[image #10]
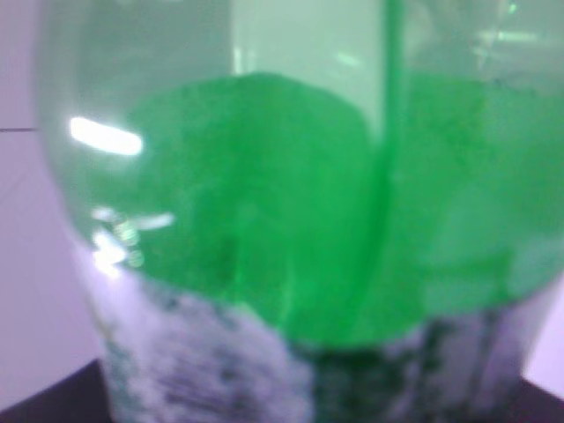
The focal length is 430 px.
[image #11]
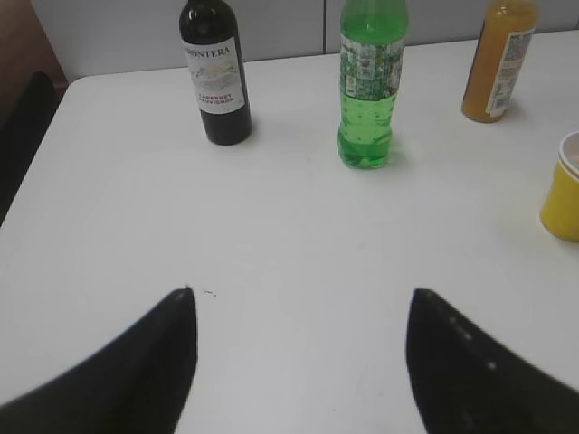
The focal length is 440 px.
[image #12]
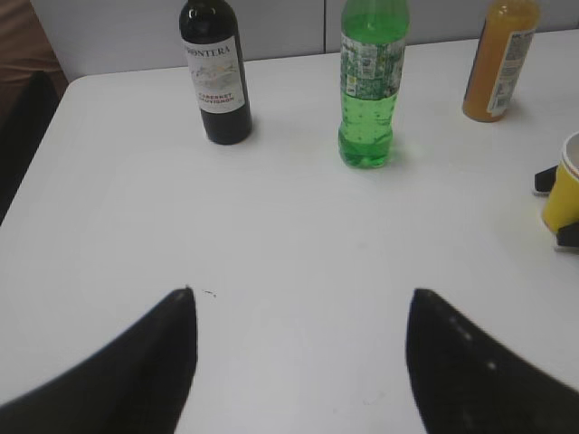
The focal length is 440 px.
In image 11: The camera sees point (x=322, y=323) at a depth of 360 millimeters.
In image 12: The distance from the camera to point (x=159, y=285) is 388 millimeters.
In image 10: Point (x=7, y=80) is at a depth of 359 millimeters.
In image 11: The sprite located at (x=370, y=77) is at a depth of 396 millimeters.
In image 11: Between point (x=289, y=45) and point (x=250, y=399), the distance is 505 millimeters.
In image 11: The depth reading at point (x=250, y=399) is 320 millimeters.
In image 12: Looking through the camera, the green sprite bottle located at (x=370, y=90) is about 406 millimeters away.
